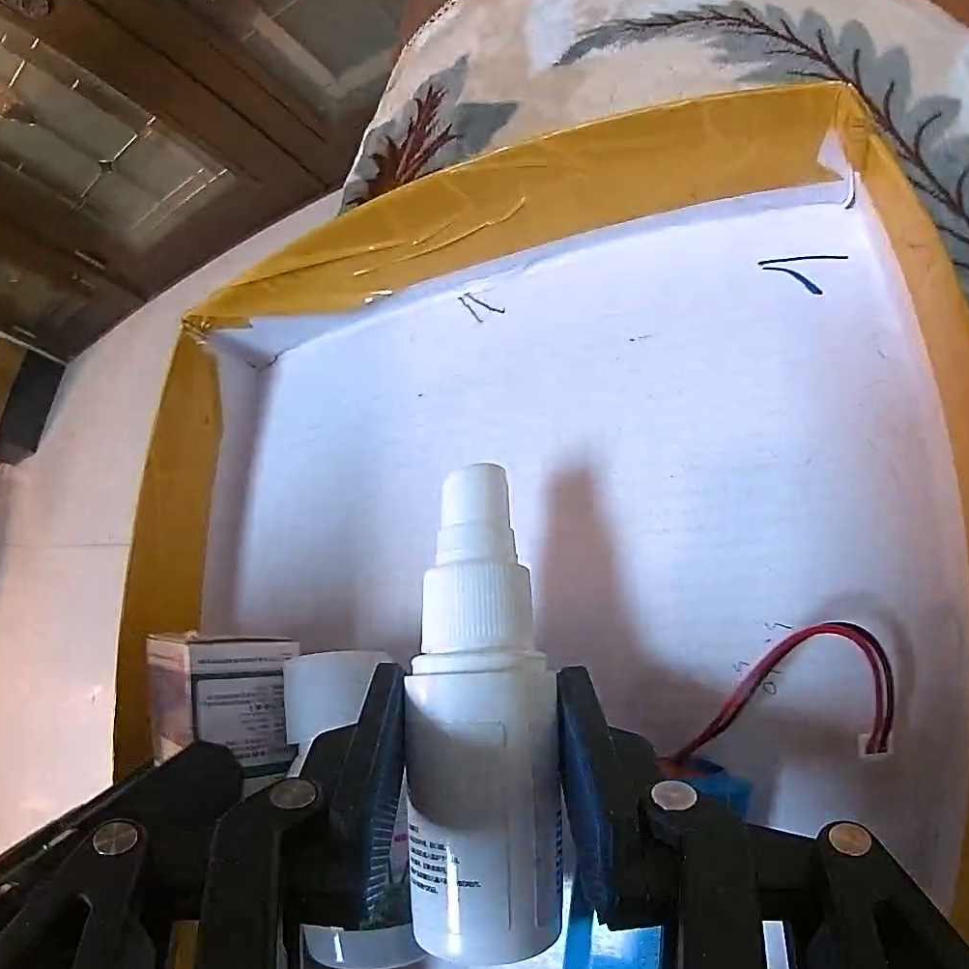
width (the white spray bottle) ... 27 mm
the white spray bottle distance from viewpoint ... 100 mm
